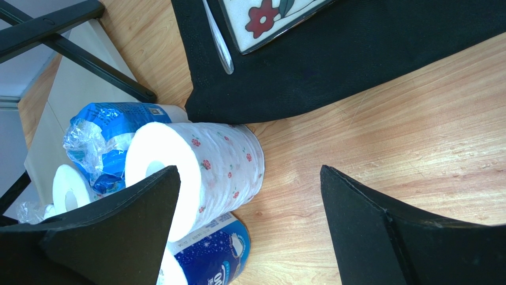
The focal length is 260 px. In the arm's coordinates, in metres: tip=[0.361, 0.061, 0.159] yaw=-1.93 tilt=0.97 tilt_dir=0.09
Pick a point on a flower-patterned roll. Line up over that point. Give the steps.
Flower-patterned roll: pixel (202, 166)
Where the gripper would land: (322, 152)
Gap right in the picture ≈ -0.069 m
Gap up in the picture ≈ -0.007 m
Picture right, in the arm's axes = (cos(yaw), sin(yaw)) = (cos(-1.93), sin(-1.93)) = (-0.352, -0.936)
Picture up, in the arm's axes = (-sin(yaw), cos(yaw)) = (0.936, -0.352)
Move = gap right × picture right + gap up × picture up = -0.069 × (-0.352, -0.936) + (-0.007) × (0.936, -0.352) = (0.018, 0.067) m
Target = tip + move = (0.361, 0.061) + (0.018, 0.067) = (0.379, 0.128) m
Length of the move = √(0.018² + 0.067²) = 0.069 m
Already lined up (within 0.02 m)? 0.069 ≥ 0.02, so no
